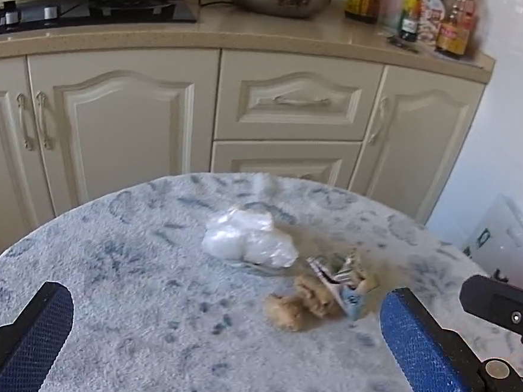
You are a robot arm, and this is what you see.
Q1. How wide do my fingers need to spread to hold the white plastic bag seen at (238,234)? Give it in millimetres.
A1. 42 mm.

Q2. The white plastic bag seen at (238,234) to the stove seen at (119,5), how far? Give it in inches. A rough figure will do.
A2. 32 in.

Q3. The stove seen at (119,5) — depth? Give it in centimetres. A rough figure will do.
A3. 87 cm.

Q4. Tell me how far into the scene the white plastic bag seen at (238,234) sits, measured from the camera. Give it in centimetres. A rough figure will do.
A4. 31 cm.

